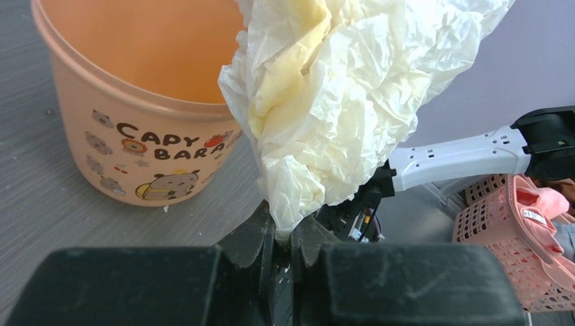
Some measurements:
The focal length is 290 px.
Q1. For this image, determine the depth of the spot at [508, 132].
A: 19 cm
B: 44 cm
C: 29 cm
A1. B: 44 cm

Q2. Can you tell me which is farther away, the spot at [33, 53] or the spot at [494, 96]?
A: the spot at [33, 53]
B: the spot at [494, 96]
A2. B: the spot at [494, 96]

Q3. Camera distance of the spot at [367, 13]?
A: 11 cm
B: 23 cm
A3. A: 11 cm

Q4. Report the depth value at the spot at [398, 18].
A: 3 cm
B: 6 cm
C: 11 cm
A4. C: 11 cm

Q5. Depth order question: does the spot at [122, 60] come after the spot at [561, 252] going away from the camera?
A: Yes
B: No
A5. B: No

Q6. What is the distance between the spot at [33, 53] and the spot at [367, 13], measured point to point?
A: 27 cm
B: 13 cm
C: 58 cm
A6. C: 58 cm

